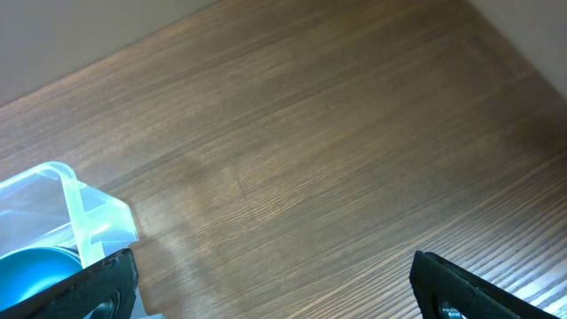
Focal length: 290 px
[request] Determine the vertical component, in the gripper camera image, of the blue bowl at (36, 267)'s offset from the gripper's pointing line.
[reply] 19.6 centimeters down in the tool frame.
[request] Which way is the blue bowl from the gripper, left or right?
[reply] Left!
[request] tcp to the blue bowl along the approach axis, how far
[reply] Approximately 18.9 centimeters.
